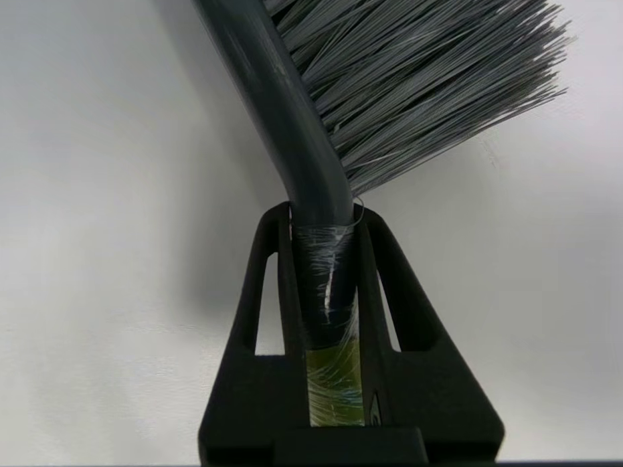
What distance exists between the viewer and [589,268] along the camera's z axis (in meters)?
0.159

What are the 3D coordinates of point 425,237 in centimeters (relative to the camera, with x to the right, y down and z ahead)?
(4.0, 0.2, 15.4)

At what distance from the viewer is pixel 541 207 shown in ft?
0.518

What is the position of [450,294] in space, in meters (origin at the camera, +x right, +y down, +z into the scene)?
(0.049, 0.021, 0.154)

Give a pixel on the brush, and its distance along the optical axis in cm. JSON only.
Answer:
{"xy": [319, 158], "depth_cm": 12.8}

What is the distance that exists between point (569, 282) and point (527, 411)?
0.048 meters

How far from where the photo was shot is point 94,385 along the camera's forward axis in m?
0.141

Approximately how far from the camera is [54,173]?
142 millimetres

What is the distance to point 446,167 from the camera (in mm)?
155

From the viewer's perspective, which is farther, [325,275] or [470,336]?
[470,336]

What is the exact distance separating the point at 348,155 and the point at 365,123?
1.1 cm

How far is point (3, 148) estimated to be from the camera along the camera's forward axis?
141mm

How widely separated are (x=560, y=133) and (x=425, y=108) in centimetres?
5.6

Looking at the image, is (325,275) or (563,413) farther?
(563,413)

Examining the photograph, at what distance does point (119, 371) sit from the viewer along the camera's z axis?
0.142 m

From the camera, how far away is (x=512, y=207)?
15.7 centimetres

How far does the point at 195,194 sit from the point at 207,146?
0.056 ft

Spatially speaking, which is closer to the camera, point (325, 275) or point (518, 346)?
point (325, 275)
